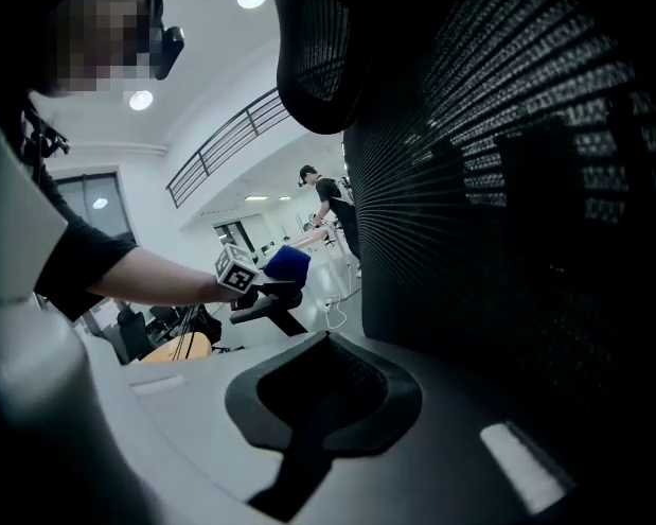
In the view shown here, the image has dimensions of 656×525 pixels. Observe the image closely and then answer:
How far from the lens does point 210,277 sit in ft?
1.03

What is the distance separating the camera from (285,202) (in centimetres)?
531.7

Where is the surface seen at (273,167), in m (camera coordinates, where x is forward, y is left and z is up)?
(3.148, 1.219, 2.122)

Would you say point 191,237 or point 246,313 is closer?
point 246,313

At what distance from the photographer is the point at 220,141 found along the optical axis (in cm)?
251.1

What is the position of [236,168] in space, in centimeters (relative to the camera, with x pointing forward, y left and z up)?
(265.5, 183.3, 186.3)

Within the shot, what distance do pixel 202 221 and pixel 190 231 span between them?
0.62 m

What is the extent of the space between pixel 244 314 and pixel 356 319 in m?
1.13

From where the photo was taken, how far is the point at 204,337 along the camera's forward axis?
0.55 m

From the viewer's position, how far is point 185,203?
3078mm

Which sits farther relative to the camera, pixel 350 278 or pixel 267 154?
pixel 267 154

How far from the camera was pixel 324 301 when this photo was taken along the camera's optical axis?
1888mm

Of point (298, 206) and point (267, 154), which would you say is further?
point (298, 206)

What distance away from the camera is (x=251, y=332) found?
76.97 inches

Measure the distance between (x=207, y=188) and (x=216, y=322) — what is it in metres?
3.12

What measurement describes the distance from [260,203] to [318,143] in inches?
135.65

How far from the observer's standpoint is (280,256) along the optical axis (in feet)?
1.31
